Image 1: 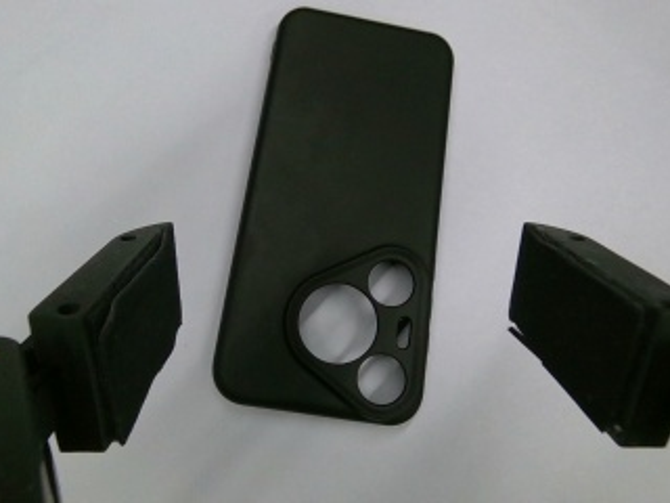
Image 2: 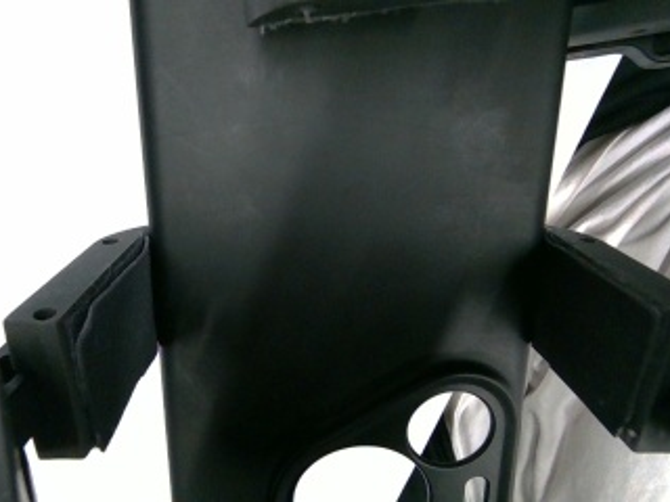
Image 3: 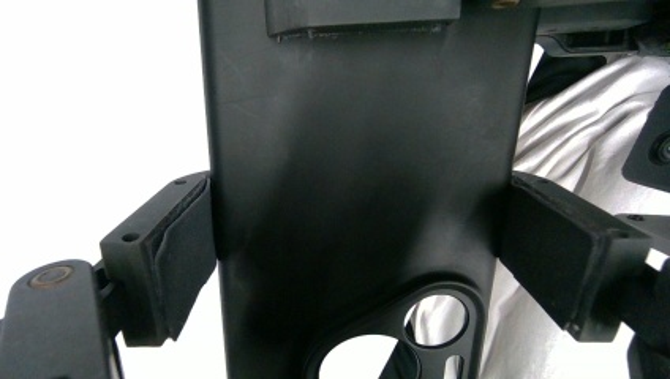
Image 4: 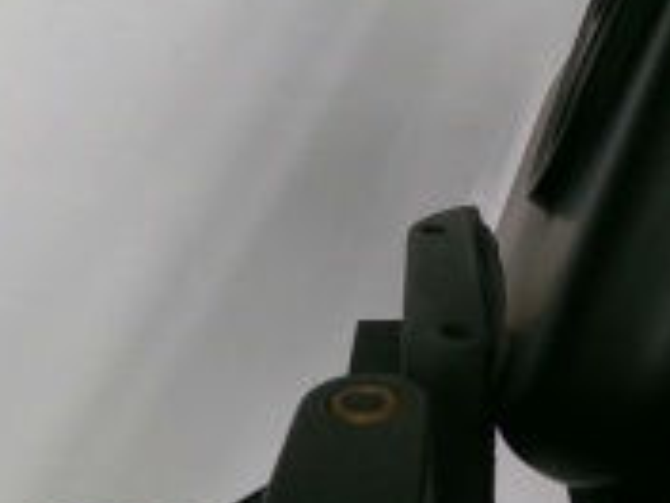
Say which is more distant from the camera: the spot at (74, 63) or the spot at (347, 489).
spot at (74, 63)
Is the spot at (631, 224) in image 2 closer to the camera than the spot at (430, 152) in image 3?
Nope.
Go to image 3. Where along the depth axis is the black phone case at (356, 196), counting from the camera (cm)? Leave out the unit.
8.5
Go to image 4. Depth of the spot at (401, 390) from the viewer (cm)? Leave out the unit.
7.9
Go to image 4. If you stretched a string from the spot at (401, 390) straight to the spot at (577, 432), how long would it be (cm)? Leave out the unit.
1.7
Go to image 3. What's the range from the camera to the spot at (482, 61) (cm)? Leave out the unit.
7.9
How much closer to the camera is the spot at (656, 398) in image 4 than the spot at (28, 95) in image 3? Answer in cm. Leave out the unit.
6.3
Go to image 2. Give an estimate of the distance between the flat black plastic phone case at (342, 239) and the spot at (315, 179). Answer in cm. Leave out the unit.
1.2
